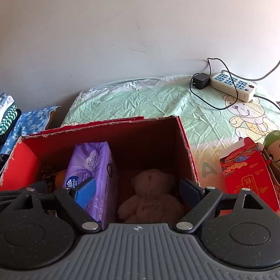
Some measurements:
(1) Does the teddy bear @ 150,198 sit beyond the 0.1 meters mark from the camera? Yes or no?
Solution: Yes
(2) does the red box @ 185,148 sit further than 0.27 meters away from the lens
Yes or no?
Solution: No
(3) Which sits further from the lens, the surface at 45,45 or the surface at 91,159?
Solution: surface at 45,45
